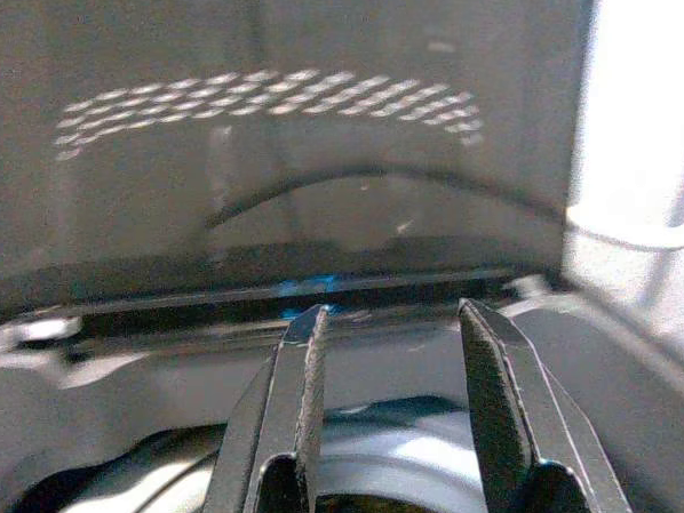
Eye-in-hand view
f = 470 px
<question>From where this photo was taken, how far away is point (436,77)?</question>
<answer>284 mm</answer>
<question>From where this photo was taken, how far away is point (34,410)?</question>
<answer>272 mm</answer>
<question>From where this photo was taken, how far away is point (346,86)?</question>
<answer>279 mm</answer>
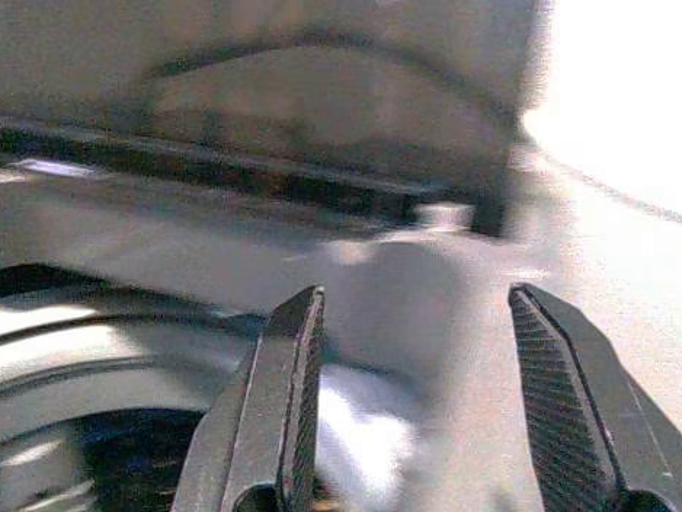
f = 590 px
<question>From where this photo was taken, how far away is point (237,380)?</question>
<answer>85 mm</answer>
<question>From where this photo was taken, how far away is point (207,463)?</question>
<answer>74 mm</answer>
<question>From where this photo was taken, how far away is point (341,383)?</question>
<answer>354 mm</answer>
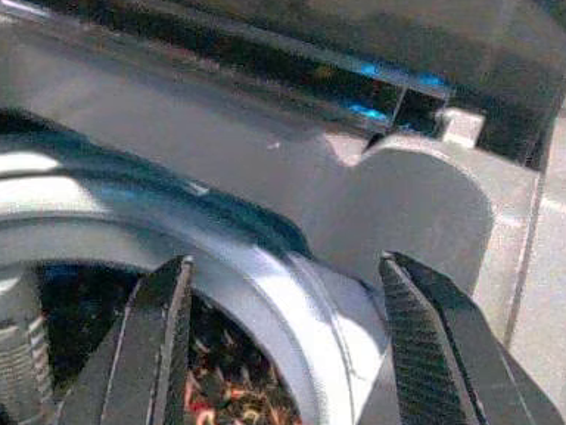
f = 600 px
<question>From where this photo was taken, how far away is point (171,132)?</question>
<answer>332 mm</answer>
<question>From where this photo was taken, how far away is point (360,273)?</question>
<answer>312 mm</answer>
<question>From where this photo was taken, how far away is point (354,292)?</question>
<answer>363 mm</answer>
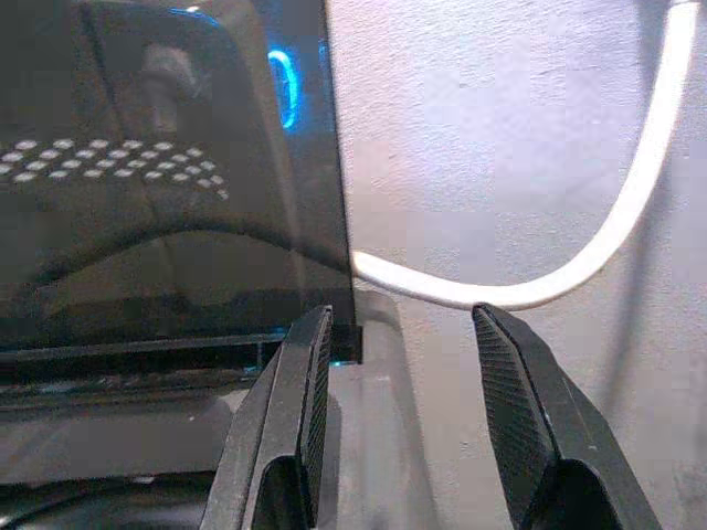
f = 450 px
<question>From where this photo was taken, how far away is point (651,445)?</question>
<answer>510 mm</answer>
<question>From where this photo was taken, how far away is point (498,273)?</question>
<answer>448 mm</answer>
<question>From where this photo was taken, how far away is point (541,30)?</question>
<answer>375 mm</answer>
